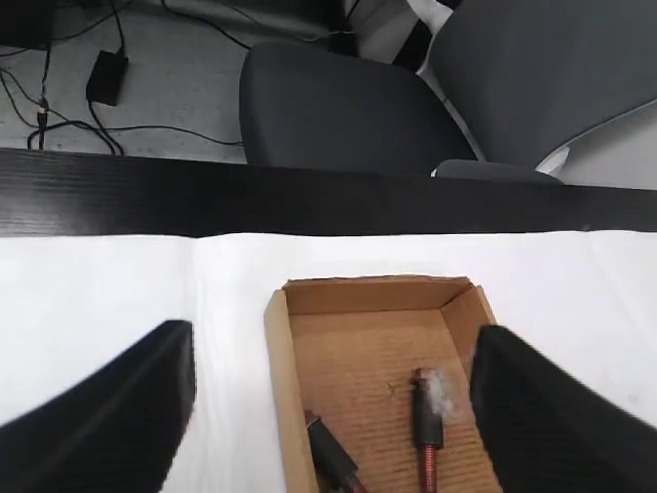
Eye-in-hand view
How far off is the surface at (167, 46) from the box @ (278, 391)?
1436 mm
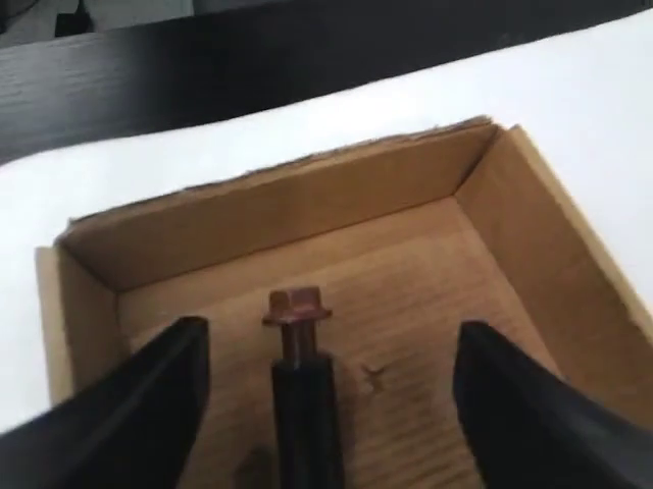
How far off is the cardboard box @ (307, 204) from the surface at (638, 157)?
165 mm
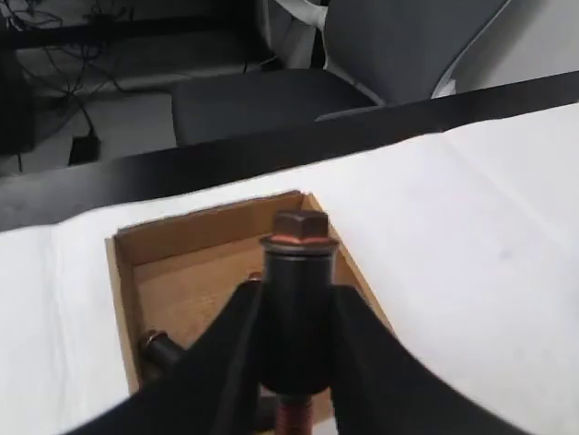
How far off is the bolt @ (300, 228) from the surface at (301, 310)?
19 mm
